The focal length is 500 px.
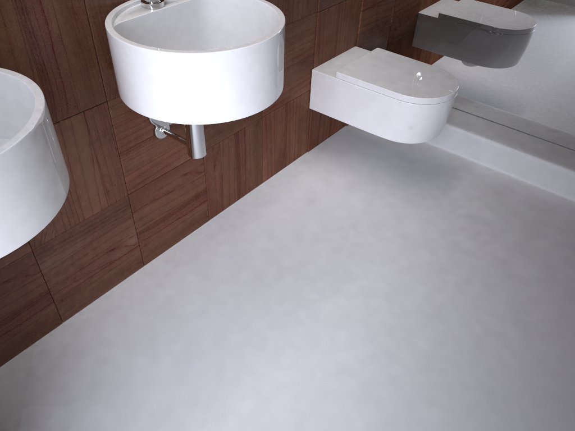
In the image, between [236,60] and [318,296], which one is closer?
[236,60]

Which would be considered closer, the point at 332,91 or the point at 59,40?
the point at 59,40

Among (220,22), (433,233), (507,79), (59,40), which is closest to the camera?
(59,40)

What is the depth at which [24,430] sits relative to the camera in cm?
129

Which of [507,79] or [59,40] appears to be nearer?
[59,40]

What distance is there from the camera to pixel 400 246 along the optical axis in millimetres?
1855

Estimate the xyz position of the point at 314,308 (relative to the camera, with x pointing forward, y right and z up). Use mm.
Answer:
(1621, 89, -302)

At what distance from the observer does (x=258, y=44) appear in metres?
1.06

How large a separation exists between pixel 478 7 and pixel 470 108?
45cm

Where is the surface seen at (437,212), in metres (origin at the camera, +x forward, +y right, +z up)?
(2.01, 0.60, 0.01)

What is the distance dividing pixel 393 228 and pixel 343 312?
18.5 inches

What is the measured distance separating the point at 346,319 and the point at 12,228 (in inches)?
42.0

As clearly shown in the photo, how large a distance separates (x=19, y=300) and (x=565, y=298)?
1713mm

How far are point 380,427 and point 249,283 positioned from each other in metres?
0.63

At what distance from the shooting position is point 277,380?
1422 mm

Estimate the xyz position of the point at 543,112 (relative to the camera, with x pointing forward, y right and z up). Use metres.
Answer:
(2.15, 1.11, 0.44)

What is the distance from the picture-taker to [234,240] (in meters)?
1.85

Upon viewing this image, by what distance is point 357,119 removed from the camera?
6.59 feet

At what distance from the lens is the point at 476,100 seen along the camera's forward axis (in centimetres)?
231

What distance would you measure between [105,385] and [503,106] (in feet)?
6.46

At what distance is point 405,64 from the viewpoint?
6.68ft

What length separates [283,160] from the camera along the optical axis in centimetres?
217

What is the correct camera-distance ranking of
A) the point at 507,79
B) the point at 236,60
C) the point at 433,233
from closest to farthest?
the point at 236,60 < the point at 433,233 < the point at 507,79
